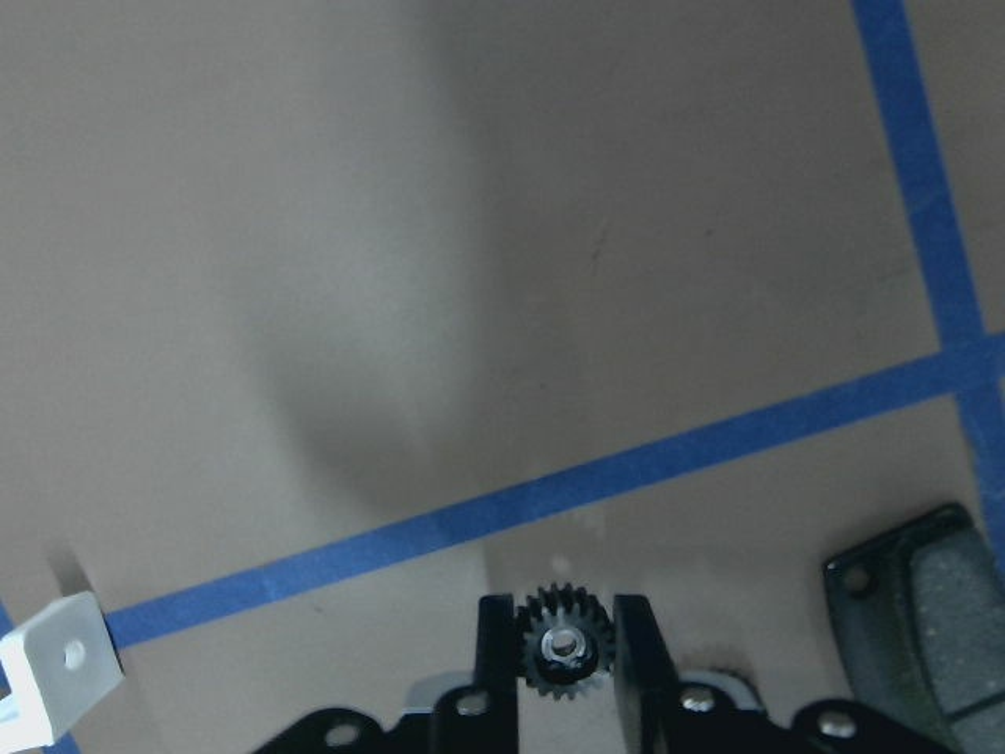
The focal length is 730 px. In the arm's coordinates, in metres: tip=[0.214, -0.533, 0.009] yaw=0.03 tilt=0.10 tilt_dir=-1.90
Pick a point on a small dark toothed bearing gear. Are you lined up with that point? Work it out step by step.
Small dark toothed bearing gear: pixel (567, 629)
Spot straight below the gripper: (563, 640)
Gap right in the image ≈ 0.000 m
Gap up in the image ≈ 0.010 m
Image right, in the arm's axes = (cos(yaw), sin(yaw)) = (cos(0.03), sin(0.03)) = (1.000, 0.030)
Image up, in the arm's axes = (-sin(yaw), cos(yaw)) = (-0.030, 1.000)
Move = gap right × image right + gap up × image up = 0.000 × (1.000, 0.030) + 0.010 × (-0.030, 1.000) = (0.000, 0.010) m
New position = tip + move = (0.214, -0.533) + (0.000, 0.010) = (0.214, -0.523) m
Length of the move = √(0.000² + 0.010²) = 0.010 m
Lined up (within 0.02 m)? 0.010 < 0.02, so yes
